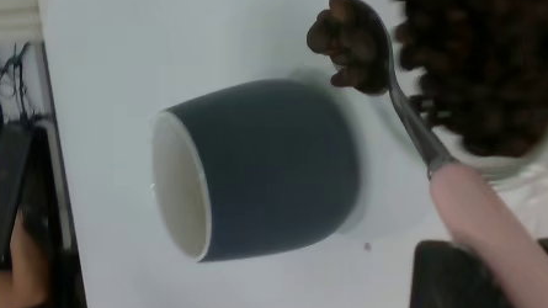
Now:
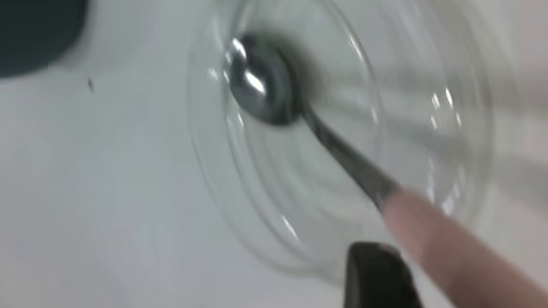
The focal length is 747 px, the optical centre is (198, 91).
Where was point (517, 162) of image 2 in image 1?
out of view
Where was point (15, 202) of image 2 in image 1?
out of view
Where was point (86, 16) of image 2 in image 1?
[359, 191]
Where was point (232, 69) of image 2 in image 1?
hidden
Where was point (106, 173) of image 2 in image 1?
out of view
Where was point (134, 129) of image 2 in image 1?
hidden
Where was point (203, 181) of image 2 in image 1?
out of view
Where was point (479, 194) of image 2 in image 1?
out of view
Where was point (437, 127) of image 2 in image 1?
out of view
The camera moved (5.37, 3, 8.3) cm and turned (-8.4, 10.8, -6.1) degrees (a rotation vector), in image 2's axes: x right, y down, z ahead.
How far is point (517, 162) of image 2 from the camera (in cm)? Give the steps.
Same point in image 1: out of view, so can't triangulate
Estimated depth ≈ 16.0 cm
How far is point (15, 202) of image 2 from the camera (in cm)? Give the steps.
Same point in image 1: out of view, so can't triangulate
Estimated depth ≈ 44.0 cm
